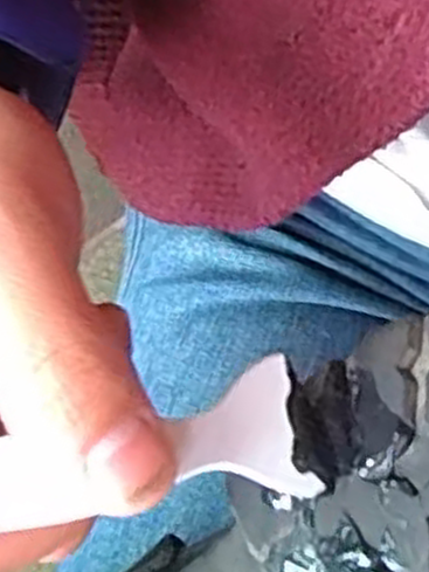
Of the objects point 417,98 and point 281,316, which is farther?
point 281,316

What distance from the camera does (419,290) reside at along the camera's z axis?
12.37 inches

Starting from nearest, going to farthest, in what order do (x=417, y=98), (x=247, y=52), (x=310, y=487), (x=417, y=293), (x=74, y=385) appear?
(x=74, y=385)
(x=310, y=487)
(x=417, y=98)
(x=247, y=52)
(x=417, y=293)

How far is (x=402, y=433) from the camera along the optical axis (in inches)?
7.00

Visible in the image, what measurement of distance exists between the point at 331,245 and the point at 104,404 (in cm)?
17.9

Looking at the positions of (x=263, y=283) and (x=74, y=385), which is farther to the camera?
(x=263, y=283)

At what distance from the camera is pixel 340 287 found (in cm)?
31.8

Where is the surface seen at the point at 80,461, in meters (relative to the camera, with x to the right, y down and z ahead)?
(-0.022, 0.029, 0.156)

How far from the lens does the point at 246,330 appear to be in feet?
1.044

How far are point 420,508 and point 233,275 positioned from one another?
0.542ft

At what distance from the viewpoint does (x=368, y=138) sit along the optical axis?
0.240m

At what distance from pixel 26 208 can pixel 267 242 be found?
17.1 cm

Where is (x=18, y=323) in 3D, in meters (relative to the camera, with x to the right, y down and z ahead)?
(-0.032, 0.006, 0.155)

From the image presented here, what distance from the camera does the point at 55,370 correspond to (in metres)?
0.154

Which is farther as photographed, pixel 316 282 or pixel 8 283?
pixel 316 282

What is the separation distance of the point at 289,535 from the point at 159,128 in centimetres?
19.9

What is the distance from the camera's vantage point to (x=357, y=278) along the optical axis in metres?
0.319

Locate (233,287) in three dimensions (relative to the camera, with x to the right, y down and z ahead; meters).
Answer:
(0.007, 0.000, 0.325)

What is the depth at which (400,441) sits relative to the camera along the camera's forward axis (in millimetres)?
178

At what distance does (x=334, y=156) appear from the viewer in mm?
254

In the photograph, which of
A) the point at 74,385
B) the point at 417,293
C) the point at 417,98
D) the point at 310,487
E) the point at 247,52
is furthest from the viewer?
the point at 417,293

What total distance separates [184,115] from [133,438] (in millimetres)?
203
